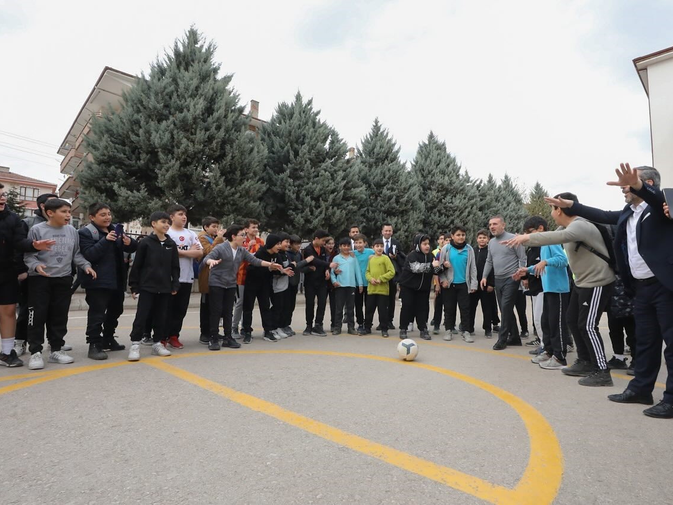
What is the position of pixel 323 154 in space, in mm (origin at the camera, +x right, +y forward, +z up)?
(-611, 19714, 4567)

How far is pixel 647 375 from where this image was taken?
3992mm

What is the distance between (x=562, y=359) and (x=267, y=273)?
4.62 meters

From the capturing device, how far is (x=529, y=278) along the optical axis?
6841 mm

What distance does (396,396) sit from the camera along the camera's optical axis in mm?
4048

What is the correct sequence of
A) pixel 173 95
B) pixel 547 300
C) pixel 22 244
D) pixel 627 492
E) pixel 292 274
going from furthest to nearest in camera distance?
1. pixel 173 95
2. pixel 292 274
3. pixel 547 300
4. pixel 22 244
5. pixel 627 492

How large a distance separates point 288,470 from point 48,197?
5347mm

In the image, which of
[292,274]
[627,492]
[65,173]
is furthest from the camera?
[65,173]

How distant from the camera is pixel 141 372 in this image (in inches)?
188

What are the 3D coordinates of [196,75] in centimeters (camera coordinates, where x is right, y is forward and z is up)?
(-547, 1654, 691)

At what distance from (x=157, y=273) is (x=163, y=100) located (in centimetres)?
1260

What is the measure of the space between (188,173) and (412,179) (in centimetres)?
1270

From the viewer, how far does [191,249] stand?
662 cm

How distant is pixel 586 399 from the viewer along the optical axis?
4.19 meters

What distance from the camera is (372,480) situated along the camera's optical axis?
7.90 feet

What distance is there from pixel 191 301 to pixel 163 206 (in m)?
4.14

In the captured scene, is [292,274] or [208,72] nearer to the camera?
[292,274]

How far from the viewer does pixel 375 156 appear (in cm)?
2352

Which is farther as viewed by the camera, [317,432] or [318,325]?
[318,325]

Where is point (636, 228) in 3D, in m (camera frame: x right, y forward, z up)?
(2.79, 3.98, 0.23)

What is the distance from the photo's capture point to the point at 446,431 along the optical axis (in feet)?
10.5

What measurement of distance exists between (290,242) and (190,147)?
9679 millimetres

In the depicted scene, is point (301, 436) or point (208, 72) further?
point (208, 72)
